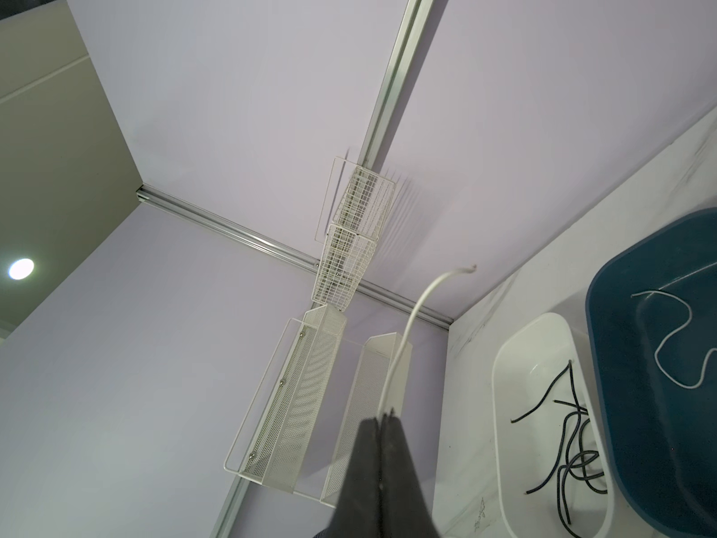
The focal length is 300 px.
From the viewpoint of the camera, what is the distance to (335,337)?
0.678 metres

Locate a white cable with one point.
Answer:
(409, 325)

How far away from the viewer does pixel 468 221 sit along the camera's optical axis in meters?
0.623

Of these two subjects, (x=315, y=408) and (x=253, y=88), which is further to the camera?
(x=315, y=408)

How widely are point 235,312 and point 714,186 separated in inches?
34.28

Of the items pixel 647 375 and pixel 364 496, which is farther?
pixel 647 375

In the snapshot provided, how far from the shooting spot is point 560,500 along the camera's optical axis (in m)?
0.367

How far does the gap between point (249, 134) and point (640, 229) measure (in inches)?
26.70

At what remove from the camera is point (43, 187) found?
70.06 inches

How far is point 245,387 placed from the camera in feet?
2.322

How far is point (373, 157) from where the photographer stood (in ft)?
1.792

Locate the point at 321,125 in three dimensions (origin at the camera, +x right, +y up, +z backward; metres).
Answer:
(-0.067, 0.248, -0.554)

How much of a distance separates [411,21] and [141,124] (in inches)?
24.76

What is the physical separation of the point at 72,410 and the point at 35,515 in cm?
14.9

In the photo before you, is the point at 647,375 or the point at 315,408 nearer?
the point at 647,375

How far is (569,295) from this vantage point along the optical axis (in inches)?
18.41

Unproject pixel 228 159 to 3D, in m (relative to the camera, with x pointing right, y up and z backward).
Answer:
(-0.291, 0.231, -0.695)

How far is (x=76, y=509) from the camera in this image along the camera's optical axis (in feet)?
1.827
